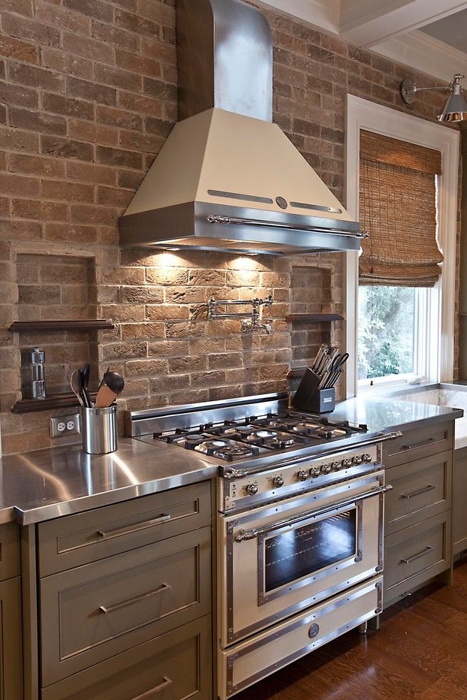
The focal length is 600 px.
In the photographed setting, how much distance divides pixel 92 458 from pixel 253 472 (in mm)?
581

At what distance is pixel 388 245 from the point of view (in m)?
3.79

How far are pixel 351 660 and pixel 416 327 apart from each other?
93.8 inches

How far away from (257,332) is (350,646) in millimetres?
1491

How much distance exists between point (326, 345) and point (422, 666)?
154 cm

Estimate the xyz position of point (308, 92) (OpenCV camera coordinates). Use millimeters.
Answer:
(399, -1373, 3219)

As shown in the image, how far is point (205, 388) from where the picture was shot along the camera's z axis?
283cm

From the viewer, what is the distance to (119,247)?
2.50 meters

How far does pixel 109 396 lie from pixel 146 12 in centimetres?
163

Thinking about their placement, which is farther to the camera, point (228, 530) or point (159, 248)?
point (159, 248)

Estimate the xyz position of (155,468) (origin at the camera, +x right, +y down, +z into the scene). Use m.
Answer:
(-0.26, 0.40, 2.03)

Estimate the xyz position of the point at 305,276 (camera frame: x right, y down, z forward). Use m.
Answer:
(0.40, -0.41, 3.35)

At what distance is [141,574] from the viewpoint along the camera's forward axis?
189 cm

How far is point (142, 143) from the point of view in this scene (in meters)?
2.56

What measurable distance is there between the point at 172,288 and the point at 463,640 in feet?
6.64

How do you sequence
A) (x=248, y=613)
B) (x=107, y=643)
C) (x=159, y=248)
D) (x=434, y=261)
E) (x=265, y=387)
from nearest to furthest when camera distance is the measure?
(x=107, y=643)
(x=248, y=613)
(x=159, y=248)
(x=265, y=387)
(x=434, y=261)

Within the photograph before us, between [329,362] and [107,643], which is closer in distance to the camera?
[107,643]

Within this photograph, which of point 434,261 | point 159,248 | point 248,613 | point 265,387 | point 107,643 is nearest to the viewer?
point 107,643

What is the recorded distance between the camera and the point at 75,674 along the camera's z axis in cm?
174

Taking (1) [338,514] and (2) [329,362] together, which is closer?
(1) [338,514]

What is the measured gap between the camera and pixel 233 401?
2891mm

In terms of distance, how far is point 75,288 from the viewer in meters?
2.44

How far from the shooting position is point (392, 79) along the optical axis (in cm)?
369
